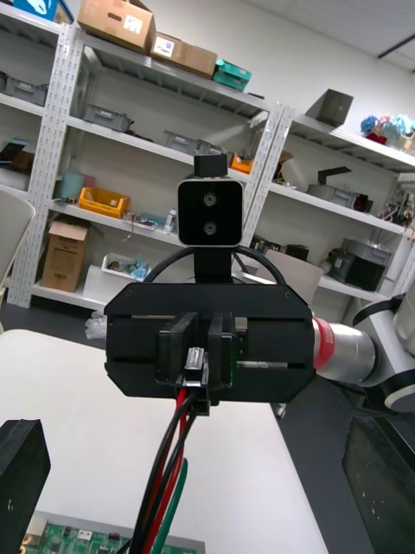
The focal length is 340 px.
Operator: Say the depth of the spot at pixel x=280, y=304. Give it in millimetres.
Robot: ~200 millimetres.
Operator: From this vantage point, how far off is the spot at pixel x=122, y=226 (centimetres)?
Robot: ~243.1 centimetres.
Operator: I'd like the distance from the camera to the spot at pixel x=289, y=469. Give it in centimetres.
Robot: ~70.1 centimetres.
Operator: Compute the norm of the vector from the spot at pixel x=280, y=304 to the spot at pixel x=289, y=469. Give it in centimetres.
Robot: ~64.7 centimetres.
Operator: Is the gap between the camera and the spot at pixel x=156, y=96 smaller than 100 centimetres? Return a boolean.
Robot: False
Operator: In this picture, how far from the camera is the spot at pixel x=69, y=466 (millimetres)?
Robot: ~547 millimetres.
